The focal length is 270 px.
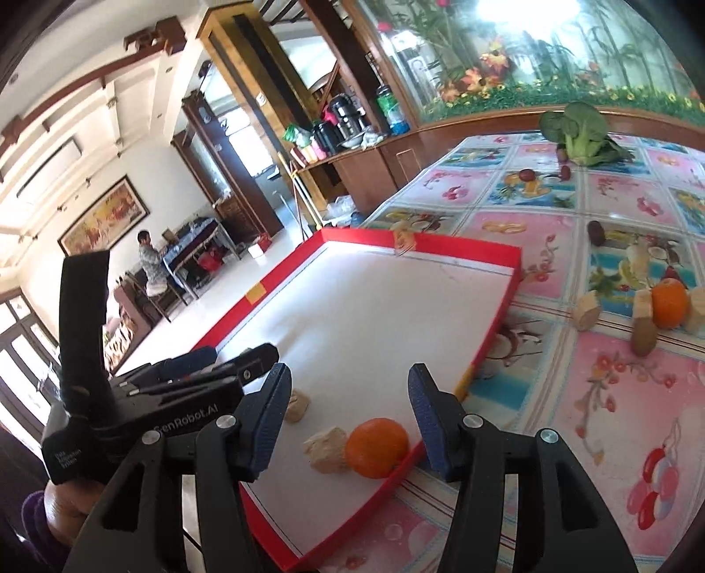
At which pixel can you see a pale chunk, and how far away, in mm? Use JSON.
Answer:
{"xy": [328, 449], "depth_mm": 129}

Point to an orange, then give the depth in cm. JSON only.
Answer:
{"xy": [376, 447], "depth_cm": 11.7}

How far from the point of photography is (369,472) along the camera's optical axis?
0.11 m

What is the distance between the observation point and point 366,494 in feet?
0.40

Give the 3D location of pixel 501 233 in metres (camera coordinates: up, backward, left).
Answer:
(0.068, -0.248, -0.160)

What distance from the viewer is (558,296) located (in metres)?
0.16

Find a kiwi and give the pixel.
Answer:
(643, 337)

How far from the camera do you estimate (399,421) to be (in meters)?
0.15

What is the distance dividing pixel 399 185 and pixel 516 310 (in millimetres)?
1463

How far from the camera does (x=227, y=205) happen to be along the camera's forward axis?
12.154 ft

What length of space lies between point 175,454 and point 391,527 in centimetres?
11.4

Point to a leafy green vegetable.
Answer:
(581, 132)

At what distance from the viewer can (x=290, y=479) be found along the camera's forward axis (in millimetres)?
146

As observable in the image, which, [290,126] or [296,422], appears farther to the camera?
[290,126]

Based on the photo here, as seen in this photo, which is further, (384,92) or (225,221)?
(225,221)

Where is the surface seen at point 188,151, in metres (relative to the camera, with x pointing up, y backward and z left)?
(2.528, -3.581, 2.778)

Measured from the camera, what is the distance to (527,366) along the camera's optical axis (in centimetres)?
14.0

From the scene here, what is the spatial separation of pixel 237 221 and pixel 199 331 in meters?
2.09

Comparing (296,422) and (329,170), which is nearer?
(296,422)

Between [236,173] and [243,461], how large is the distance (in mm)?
3801

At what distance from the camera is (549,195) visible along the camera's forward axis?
25.5cm
